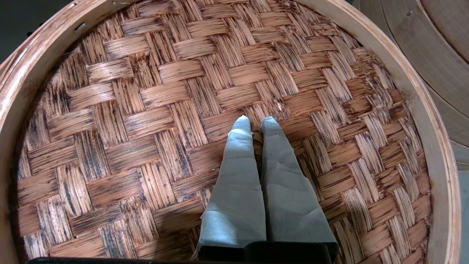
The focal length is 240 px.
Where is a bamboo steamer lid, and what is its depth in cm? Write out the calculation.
Location: (183, 64)
Edge pixels: (23, 127), (417, 133)
Size in pixels = √((417 − 23)² + (133 − 127)²) = 394 px
Physical size ≈ 23.4 cm
Distance = focal length × physical size ÷ size in pixels = 240 × 23.4 ÷ 394 = 14.3 cm
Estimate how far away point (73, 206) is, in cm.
11.7
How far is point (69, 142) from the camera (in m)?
0.12
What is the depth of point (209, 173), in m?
0.13
